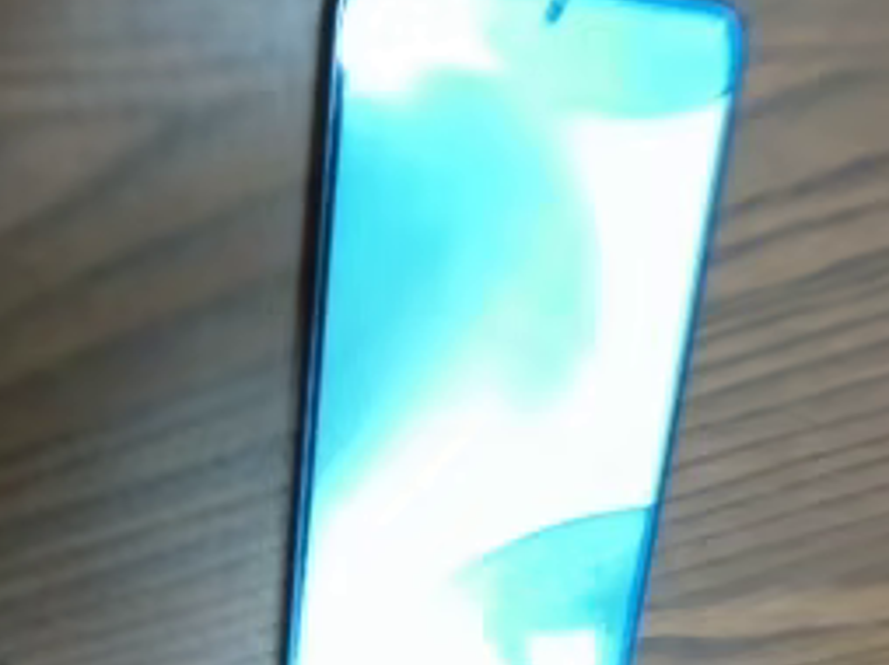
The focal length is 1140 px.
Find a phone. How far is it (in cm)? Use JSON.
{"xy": [533, 82], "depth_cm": 19.4}
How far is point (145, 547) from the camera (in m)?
0.22
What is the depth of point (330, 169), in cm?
19.2
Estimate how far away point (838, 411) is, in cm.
25.3
